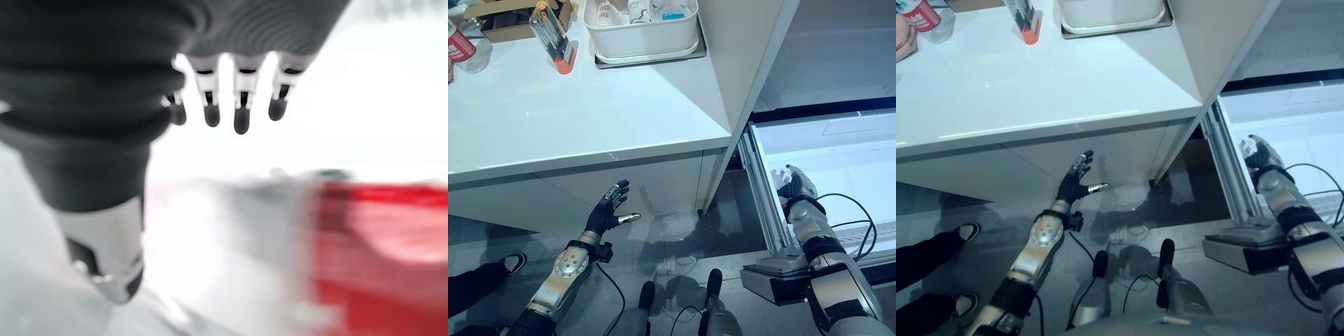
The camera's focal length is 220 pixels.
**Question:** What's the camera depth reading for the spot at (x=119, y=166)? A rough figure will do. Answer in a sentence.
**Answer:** In this image, the depth of the spot at (x=119, y=166) is roughly 58 millimetres.

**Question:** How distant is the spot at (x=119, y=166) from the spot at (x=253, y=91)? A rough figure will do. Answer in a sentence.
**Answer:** A string stretched from the spot at (x=253, y=91) to the spot at (x=119, y=166) would measure 127 millimetres.

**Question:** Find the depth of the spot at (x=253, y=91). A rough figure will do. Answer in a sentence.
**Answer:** Relative to the camera, the spot at (x=253, y=91) sits at a depth of 157 millimetres.

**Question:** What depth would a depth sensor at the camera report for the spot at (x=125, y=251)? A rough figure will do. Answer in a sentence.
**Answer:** The z-distance from the camera to the spot at (x=125, y=251) is 76 millimetres.

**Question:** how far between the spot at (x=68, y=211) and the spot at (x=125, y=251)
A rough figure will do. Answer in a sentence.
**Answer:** The real-world distance between the spot at (x=68, y=211) and the spot at (x=125, y=251) is approximately 24 millimetres.

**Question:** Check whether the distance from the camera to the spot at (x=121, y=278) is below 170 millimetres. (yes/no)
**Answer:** yes

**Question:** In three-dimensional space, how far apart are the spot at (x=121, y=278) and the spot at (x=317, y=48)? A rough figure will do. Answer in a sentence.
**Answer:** Between the spot at (x=121, y=278) and the spot at (x=317, y=48), the distance is 115 millimetres.

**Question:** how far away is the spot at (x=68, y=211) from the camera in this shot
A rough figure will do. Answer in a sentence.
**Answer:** The camera sees the spot at (x=68, y=211) at a depth of 62 millimetres.

